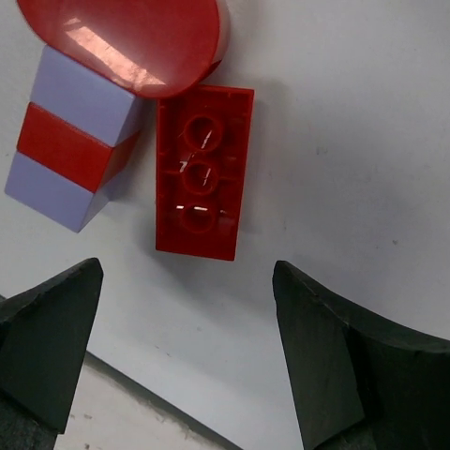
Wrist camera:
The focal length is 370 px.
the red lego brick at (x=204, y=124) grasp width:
0.031 m.
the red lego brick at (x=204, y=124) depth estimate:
0.125 m.
